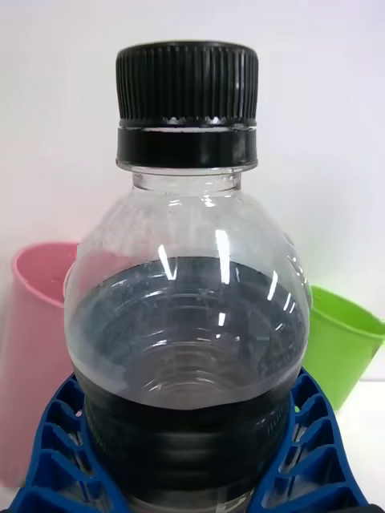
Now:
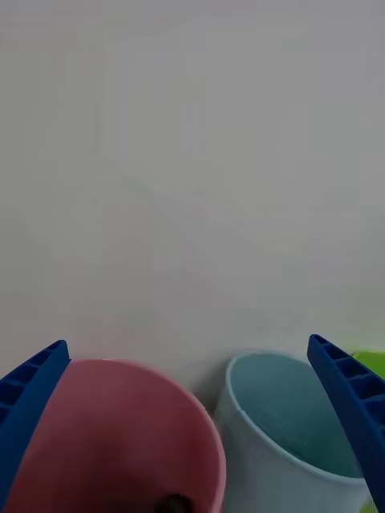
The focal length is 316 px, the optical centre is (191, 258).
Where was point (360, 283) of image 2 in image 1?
[302, 219]
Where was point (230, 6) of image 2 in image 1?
out of view
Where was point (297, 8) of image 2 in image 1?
out of view
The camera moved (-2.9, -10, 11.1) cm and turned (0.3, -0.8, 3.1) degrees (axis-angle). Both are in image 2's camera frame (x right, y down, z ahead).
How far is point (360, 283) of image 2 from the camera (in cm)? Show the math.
Match in image 1: (302, 219)
Lens distortion: small
With the camera's turn undone = (302, 219) rotated by (-0.3, 0.8, -3.1) degrees = (305, 214)
Shift in y = 214 − 283 = -69 px
Pixels from centre = 214 − 258 = -44 px
Depth = (focal length × move down − pixels from centre × move ahead) ÷ shift = (316 × (-10) − (-44) × 11.1) ÷ (-69) = (-3160 − (-488.4)) ÷ (-69) = -2671.6 ÷ (-69) = 38.7 cm
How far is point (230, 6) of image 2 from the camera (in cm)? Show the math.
Match in image 1: out of view, so can't triangulate
Depth by eye ≈ 22.7 cm
